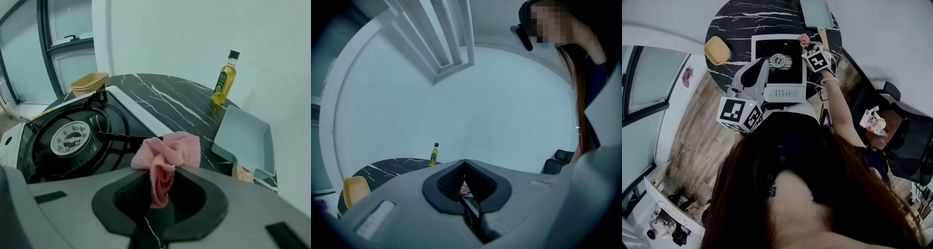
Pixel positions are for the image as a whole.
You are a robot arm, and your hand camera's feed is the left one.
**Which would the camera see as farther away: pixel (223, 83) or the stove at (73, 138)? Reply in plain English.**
Between pixel (223, 83) and the stove at (73, 138), the one lying at greater depth is pixel (223, 83).

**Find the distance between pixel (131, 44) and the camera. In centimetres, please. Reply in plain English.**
Pixel (131, 44) sits 64.1 cm from the camera.

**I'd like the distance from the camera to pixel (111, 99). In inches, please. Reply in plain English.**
In camera coordinates, pixel (111, 99) has a depth of 8.6 in.

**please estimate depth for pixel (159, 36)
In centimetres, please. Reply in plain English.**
The camera sees pixel (159, 36) at a depth of 59.6 cm.

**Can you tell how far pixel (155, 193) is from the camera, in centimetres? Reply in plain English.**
Pixel (155, 193) sits 9.3 cm from the camera.

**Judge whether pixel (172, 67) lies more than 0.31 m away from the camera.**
yes

